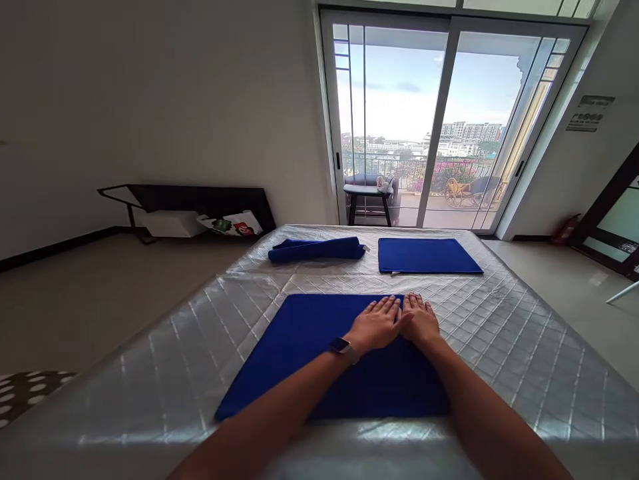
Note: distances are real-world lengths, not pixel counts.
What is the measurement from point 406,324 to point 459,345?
0.124 m

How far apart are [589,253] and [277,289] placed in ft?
10.605

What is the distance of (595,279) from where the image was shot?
1.465 metres

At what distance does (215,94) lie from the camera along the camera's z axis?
205.3 centimetres

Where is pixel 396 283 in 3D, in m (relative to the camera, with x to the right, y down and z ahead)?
(0.211, 0.165, 0.580)

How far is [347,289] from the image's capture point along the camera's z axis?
596 mm

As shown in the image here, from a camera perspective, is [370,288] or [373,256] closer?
[370,288]

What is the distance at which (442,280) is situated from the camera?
22.13 inches

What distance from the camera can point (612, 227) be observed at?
4.345ft

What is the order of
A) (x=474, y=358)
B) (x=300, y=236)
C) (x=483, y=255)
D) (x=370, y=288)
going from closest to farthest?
(x=474, y=358) < (x=370, y=288) < (x=483, y=255) < (x=300, y=236)

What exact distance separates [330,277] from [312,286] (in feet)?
0.194

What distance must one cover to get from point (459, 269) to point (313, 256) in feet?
1.642

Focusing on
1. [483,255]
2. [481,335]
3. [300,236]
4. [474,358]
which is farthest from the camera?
[300,236]

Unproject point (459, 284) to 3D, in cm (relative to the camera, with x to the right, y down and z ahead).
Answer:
(39.5, 17.3, 53.8)

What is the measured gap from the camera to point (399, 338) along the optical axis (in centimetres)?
39.2

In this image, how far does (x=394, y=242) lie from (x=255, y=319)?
55.6cm

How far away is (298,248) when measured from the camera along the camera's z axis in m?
0.783

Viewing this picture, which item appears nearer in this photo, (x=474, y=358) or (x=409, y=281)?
(x=474, y=358)

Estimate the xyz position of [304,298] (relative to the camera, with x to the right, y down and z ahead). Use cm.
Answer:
(-3.6, 19.7, 59.2)

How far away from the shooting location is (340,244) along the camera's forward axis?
29.69 inches

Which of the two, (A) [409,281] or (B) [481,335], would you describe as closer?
(B) [481,335]

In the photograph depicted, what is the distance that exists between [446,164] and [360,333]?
5.602m

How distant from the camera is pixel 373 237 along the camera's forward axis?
88.6 cm
